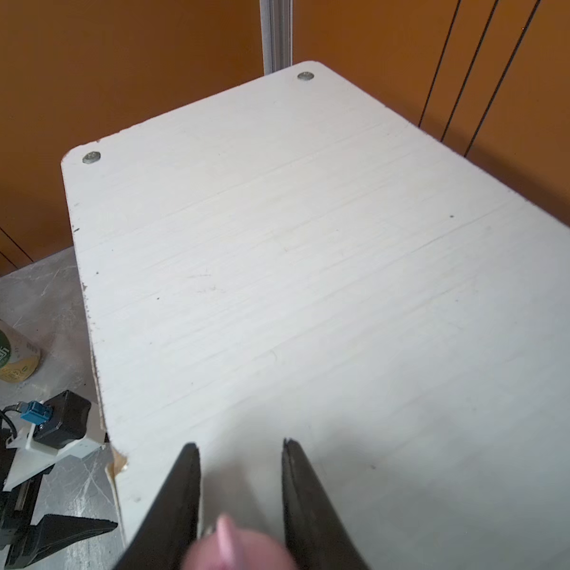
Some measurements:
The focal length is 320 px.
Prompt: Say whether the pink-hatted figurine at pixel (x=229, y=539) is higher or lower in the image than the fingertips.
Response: Lower.

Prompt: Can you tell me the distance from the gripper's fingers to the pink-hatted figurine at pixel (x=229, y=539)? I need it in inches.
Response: Approximately 1.5 inches.

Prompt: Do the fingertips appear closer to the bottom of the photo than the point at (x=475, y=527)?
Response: No.

